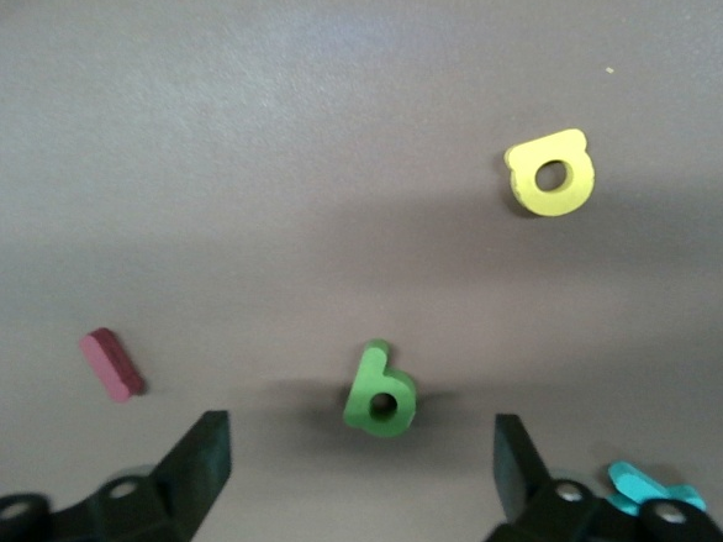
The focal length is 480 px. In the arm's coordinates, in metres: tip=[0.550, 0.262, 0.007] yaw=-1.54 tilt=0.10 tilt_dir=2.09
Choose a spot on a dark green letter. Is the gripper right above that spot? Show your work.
Dark green letter: pixel (380, 391)
Where the gripper would land: (369, 418)
Error right in the picture ≈ 0.004 m
Error up in the picture ≈ 0.010 m
Picture right, in the arm's axes = (cos(yaw), sin(yaw)) = (cos(-1.54), sin(-1.54)) = (0.031, -1.000)
Picture up, in the arm's axes = (-sin(yaw), cos(yaw)) = (1.000, 0.031)
Move = error right × picture right + error up × picture up = 0.004 × (0.031, -1.000) + 0.010 × (1.000, 0.031) = (0.010, -0.004) m
New position = tip + move = (0.550, 0.262) + (0.010, -0.004) = (0.560, 0.258) m
Length of the move = √(0.010² + (-0.004)²) = 0.011 m
Lined up (within 0.02 m)? 0.011 < 0.02, so yes
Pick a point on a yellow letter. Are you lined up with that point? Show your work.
Yellow letter: pixel (552, 174)
Where the gripper would land: (369, 418)
Error right in the picture ≈ 0.063 m
Error up in the picture ≈ 0.084 m
Picture right, in the arm's axes = (cos(yaw), sin(yaw)) = (cos(-1.54), sin(-1.54)) = (0.031, -1.000)
Picture up, in the arm's axes = (-sin(yaw), cos(yaw)) = (1.000, 0.031)
Move = error right × picture right + error up × picture up = 0.063 × (0.031, -1.000) + 0.084 × (1.000, 0.031) = (0.086, -0.060) m
New position = tip + move = (0.550, 0.262) + (0.086, -0.060) = (0.636, 0.202) m
Length of the move = √(0.086² + (-0.060)²) = 0.105 m
Lined up (within 0.02 m)? 0.105 ≥ 0.02, so no
